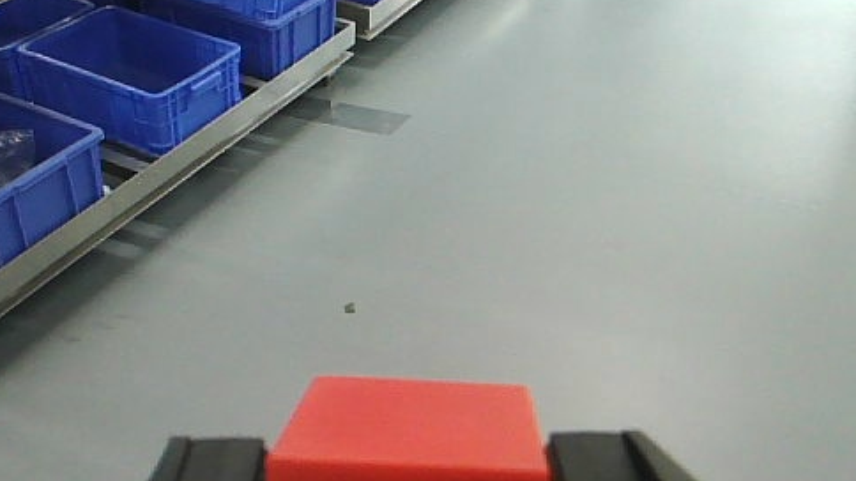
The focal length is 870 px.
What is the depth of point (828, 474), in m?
1.369
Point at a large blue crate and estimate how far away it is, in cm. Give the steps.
Location: (91, 73)
Opposite edges: (27, 44), (225, 110)
Size in pixels = sqrt((225 - 27)^2 + (110 - 44)^2) = 209 px
Physical size ≈ 47.3 cm
Depth = focal length * physical size / size in pixels = 870 * 47.3 / 209 = 196.9 cm
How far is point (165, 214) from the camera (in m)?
2.175
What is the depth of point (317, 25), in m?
2.437
